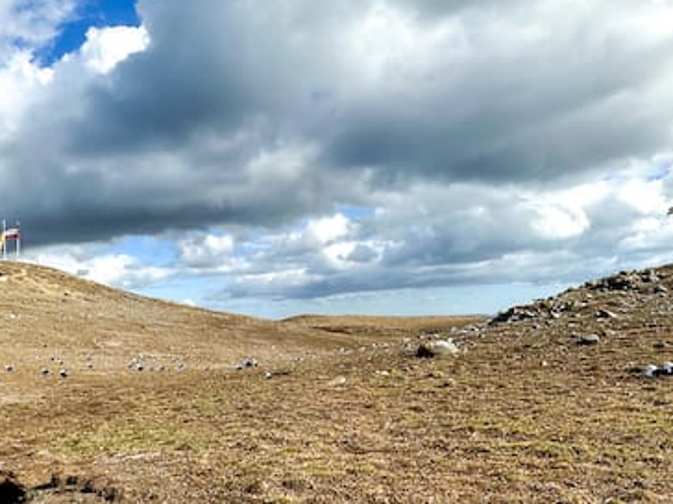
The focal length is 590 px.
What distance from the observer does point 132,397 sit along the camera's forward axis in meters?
19.4

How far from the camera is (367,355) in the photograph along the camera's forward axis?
26.4 m

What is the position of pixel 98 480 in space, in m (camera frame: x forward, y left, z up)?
(10.53, 4.52, -4.39)

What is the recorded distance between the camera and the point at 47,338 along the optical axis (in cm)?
3770

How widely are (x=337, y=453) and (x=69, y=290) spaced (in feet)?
194

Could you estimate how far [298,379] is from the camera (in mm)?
21117

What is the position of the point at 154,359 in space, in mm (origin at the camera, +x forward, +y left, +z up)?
(33478, 10822, -6516)

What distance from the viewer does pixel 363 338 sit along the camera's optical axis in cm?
6277

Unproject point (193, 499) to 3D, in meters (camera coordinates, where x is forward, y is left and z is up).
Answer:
(9.69, 2.50, -4.33)

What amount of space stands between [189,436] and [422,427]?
5.61m

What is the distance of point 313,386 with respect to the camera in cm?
1945

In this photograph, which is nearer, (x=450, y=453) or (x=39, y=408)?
(x=450, y=453)

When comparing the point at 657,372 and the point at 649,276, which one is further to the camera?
the point at 649,276

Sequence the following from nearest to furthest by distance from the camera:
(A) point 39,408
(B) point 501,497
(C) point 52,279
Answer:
(B) point 501,497
(A) point 39,408
(C) point 52,279

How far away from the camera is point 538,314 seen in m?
30.2

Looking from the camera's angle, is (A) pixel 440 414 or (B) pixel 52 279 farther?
(B) pixel 52 279

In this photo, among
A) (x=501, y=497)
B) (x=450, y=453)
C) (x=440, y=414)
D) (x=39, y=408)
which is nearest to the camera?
(x=501, y=497)

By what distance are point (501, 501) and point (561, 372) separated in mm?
9350

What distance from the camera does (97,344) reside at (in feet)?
124

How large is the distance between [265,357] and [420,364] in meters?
20.0

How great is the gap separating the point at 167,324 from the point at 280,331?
11.8m

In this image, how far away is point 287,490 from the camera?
998 centimetres

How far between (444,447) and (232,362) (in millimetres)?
24257
